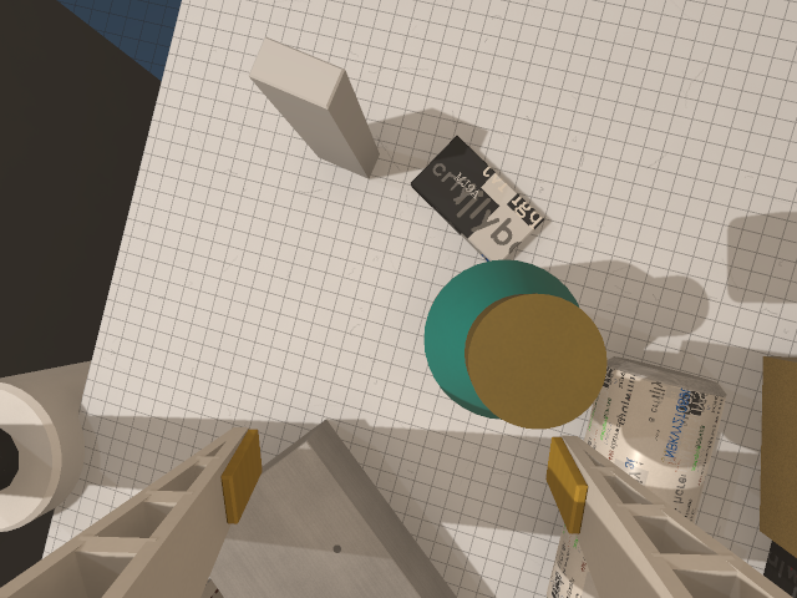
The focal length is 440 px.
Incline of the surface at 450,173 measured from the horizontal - 0°
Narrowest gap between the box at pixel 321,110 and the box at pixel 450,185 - 25 millimetres
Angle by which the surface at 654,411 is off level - 26°
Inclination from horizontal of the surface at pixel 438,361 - 67°
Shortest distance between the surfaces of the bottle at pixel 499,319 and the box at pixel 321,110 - 76 millimetres
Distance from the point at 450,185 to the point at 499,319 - 158 millimetres
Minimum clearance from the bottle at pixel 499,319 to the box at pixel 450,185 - 5 millimetres
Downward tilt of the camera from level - 85°
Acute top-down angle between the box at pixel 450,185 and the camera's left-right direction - 45°
